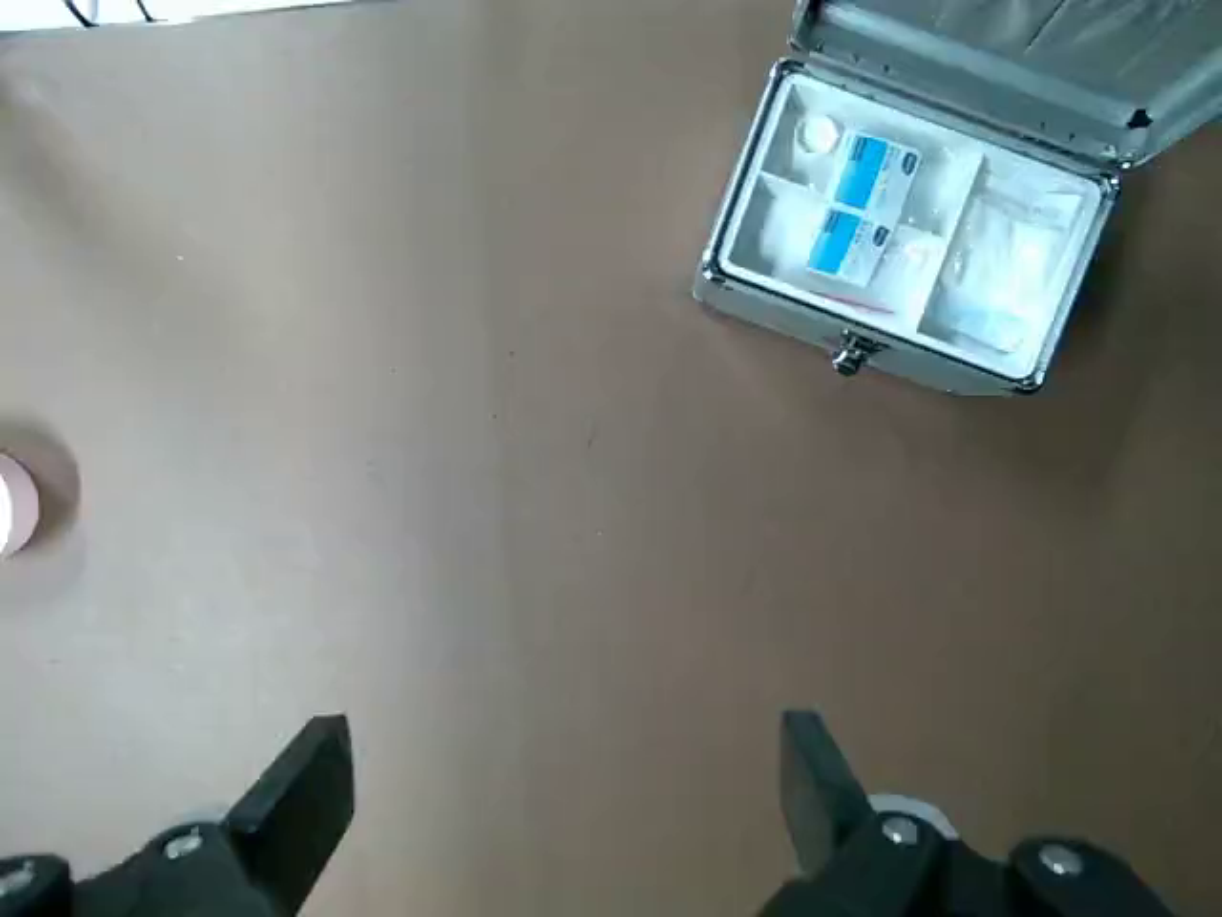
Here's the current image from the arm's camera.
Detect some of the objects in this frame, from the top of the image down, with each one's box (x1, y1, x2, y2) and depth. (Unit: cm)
- silver metal case: [693, 0, 1222, 395]; 48.5 cm
- white round tape roll: [798, 115, 840, 155]; 51.8 cm
- clear plastic bag: [941, 181, 1083, 353]; 51.6 cm
- white round tape roll: [0, 453, 40, 558]; 63.7 cm

